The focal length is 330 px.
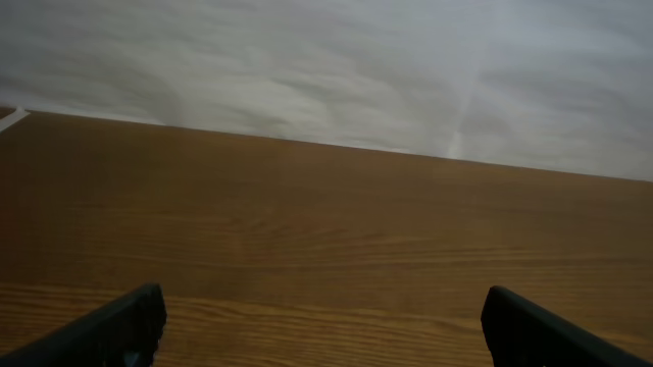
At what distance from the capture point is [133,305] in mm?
85

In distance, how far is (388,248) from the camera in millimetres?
399

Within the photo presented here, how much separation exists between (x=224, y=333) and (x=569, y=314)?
34.3 centimetres

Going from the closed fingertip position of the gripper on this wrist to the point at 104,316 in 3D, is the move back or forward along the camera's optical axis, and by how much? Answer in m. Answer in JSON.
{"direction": "back", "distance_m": 0.021}

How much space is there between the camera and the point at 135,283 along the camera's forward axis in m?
0.314

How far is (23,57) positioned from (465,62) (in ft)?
2.550

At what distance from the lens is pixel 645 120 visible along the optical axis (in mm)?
619

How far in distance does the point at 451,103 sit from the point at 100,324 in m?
0.638

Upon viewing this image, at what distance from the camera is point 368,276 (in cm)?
35.4

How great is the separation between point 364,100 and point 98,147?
0.463 metres

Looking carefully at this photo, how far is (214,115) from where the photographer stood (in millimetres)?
631

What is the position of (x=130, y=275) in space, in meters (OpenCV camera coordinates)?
(-0.185, 0.090, 0.321)

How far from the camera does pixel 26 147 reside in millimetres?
513

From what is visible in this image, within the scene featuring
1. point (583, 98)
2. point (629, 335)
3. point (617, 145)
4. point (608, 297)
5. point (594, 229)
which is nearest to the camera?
point (629, 335)

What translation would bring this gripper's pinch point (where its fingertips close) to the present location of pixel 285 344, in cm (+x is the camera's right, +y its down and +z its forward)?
(-2.9, 9.9, 18.0)

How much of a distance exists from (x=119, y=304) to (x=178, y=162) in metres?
0.482

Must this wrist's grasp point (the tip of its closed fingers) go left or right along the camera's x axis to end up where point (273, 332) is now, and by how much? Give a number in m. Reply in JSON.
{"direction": "left", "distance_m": 0.039}

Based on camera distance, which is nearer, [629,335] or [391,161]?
[629,335]

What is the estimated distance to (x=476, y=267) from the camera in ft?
1.268

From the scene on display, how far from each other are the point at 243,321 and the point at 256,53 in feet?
1.479

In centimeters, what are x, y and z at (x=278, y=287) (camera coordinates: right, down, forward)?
(-4.1, 10.3, 32.8)

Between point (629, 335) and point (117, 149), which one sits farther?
point (117, 149)

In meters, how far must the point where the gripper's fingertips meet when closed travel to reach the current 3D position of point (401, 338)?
0.233

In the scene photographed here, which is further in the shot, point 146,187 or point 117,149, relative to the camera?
point 117,149

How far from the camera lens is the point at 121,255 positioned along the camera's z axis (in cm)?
34.3

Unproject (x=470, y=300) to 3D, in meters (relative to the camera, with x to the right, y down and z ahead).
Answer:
(0.157, 0.120, 0.340)

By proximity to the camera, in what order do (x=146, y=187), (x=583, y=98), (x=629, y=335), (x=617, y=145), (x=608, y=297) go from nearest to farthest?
(x=629, y=335) → (x=608, y=297) → (x=146, y=187) → (x=583, y=98) → (x=617, y=145)
